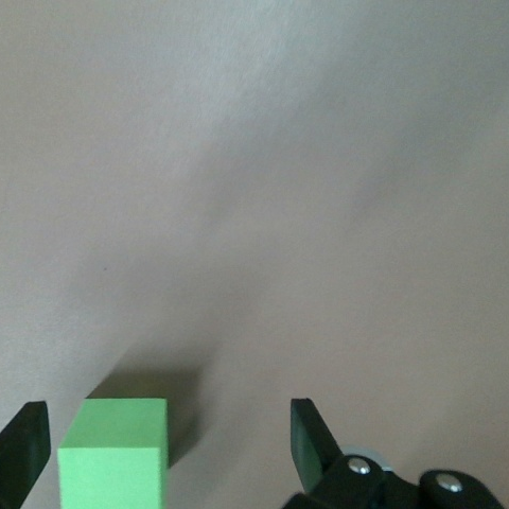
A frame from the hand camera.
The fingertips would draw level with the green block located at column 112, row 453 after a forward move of 66 mm.
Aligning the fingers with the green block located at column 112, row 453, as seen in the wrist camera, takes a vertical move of 62 mm down.
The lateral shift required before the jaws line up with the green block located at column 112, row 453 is 38 mm to the left.
